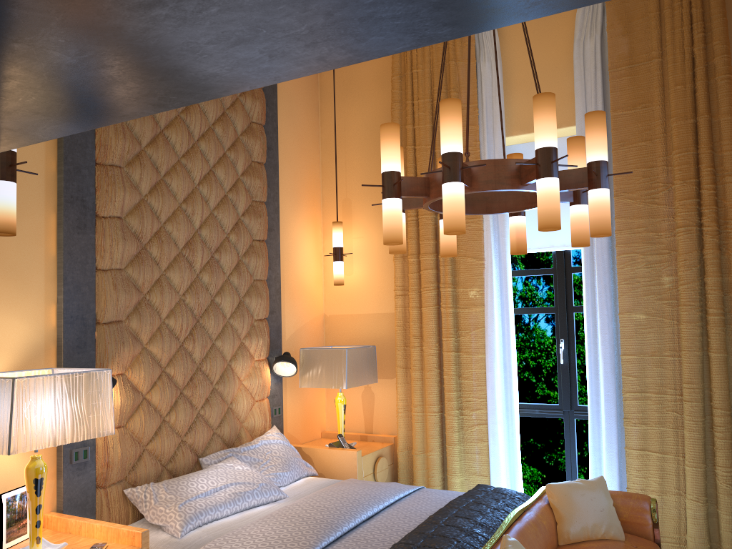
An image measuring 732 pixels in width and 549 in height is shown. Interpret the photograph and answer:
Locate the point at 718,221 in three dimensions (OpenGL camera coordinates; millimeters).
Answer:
(2240, 423, -4024)

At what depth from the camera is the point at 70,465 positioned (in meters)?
3.26

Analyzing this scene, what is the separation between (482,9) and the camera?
1032 mm

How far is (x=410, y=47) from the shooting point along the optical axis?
117 centimetres

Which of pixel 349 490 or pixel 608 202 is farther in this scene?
pixel 349 490

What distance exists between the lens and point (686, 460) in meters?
4.00

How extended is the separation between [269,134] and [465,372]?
2363mm

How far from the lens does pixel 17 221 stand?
123 inches

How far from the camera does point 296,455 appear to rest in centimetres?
443

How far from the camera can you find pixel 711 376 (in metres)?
3.97

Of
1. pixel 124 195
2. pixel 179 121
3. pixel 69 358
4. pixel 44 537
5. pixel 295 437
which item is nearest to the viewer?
pixel 44 537

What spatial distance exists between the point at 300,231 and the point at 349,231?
44 centimetres

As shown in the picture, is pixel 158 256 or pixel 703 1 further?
pixel 703 1

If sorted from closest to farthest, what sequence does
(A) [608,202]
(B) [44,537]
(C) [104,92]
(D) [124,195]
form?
(C) [104,92], (A) [608,202], (B) [44,537], (D) [124,195]

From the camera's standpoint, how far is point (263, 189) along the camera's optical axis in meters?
4.73

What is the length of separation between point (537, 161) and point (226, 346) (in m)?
2.59

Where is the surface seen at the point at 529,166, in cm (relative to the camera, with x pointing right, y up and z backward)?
(66, 49, -258)

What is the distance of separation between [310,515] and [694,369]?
2541 mm

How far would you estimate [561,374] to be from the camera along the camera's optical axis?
4.81 m

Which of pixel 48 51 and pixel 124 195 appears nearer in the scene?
pixel 48 51

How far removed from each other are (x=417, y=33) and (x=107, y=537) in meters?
2.75

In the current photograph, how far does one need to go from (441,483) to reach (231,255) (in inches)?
90.7

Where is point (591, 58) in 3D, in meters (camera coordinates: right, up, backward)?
(1.59, 1.62, -4.47)
